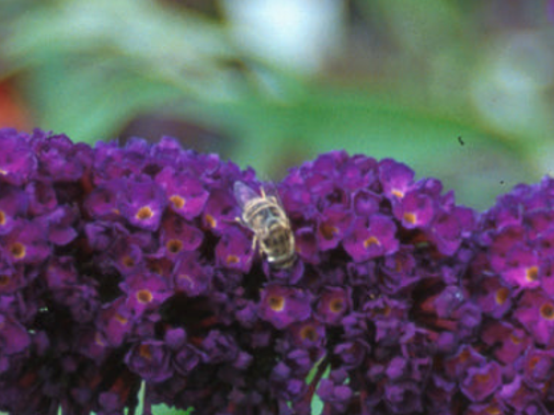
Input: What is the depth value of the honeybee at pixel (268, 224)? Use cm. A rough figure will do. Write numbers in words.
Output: Thirty-four centimetres.
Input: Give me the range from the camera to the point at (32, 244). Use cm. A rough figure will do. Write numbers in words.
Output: Thirty-four centimetres.
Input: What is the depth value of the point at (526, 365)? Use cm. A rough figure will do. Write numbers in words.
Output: Thirty-five centimetres.
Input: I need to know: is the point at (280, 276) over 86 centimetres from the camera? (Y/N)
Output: N.
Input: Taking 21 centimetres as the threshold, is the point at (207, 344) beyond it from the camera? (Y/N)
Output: Y.
